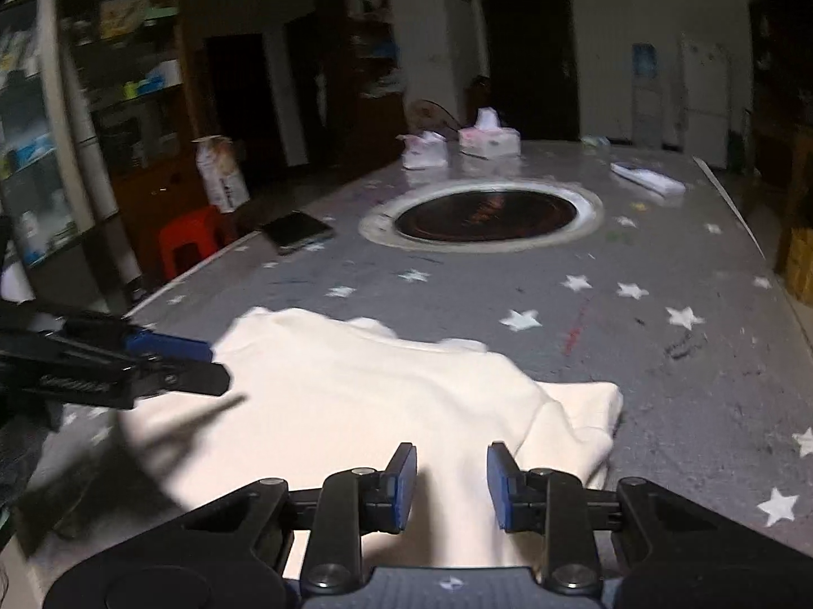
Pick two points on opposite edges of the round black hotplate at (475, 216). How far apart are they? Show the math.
Real size ≈ 22.5 cm
Edge pixels: (396, 220), (577, 211)
Size in the image = √((577 - 396)² + (220 - 211)²) = 181 px
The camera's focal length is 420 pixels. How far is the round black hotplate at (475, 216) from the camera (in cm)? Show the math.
Distance = focal length × real size / size in the image = 420 × 22.5 / 181 = 52.2 cm
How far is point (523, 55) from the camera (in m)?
3.820
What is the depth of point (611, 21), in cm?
323.1
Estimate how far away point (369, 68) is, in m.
3.285
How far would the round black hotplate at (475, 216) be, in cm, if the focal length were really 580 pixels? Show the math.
Distance = focal length × real size / size in the image = 580 × 22.5 / 181 = 72.1 cm
